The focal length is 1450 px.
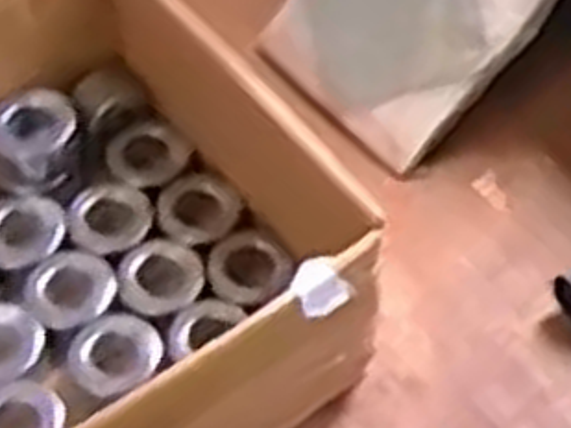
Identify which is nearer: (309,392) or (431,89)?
(309,392)

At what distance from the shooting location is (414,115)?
1102 millimetres

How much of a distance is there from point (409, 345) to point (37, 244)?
273 mm

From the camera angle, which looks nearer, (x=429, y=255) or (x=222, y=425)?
(x=222, y=425)

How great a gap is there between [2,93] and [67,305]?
158mm

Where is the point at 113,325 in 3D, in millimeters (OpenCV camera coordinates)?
(-118, 77, 1001)

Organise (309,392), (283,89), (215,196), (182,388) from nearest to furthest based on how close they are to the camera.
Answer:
(182,388)
(309,392)
(215,196)
(283,89)

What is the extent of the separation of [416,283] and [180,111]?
0.212m

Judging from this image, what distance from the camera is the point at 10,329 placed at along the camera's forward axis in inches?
39.55

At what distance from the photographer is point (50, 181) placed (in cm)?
105.7

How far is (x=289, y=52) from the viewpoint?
3.769 ft

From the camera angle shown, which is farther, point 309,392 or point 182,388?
point 309,392

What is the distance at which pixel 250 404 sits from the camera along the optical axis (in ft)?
2.974

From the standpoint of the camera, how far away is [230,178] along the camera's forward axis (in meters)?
1.048

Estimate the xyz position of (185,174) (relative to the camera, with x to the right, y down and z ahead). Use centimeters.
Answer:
(-7.2, -2.9, 106.0)

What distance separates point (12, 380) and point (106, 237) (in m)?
0.123

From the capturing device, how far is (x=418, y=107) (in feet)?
3.611

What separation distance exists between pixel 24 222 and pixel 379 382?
28.1 centimetres

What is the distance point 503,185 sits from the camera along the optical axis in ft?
3.733

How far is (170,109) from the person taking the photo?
3.495ft

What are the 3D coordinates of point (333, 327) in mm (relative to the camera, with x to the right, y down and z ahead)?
(30, 71, 901)

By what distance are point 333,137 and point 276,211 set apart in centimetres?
11.4

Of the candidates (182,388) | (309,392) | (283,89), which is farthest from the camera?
(283,89)
